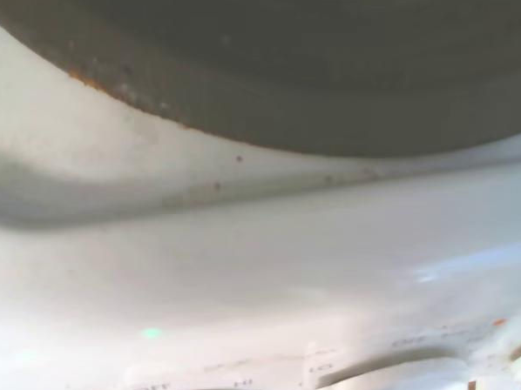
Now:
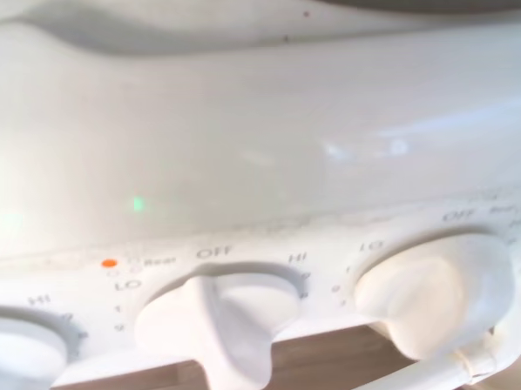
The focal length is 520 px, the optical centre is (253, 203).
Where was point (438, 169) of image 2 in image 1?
[377, 316]
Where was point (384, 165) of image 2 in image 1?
[317, 319]
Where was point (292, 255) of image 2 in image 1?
[237, 382]
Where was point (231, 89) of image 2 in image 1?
[148, 261]
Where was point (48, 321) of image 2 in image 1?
out of view
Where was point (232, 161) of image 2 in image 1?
[152, 329]
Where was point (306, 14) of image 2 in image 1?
[239, 159]
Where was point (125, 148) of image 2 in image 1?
[36, 328]
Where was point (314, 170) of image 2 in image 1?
[243, 328]
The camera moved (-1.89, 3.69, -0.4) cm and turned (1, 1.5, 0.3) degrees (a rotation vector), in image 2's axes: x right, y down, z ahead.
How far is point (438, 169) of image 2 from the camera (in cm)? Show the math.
Same point in image 1: (377, 316)
Lens distortion: small
With the camera's turn undone = (377, 316) rotated by (-1, -1.5, -0.3) degrees = (364, 324)
Disparity in y = 324 - 169 = 155 px
Pixels from centre = 324 - 203 = 121 px
Depth = (focal length * move down - pixels from centre * move ahead) / disparity = (520 * 3.69 - 121 * (-0.4)) / 155 = (1918.8 - (-48.4)) / 155 = 1967.2 / 155 = 12.7 cm
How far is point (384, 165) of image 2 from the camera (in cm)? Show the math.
Same point in image 1: (317, 319)
Lens distortion: small
With the camera's turn undone = (317, 319) rotated by (-1, -1.5, -0.3) degrees = (304, 328)
Disparity in y = 328 - 165 = 163 px
Pixels from centre = 328 - 203 = 125 px
Depth = (focal length * move down - pixels from centre * move ahead) / disparity = (520 * 3.69 - 125 * (-0.4)) / 163 = (1918.8 - (-50)) / 163 = 1968.8 / 163 = 12.1 cm
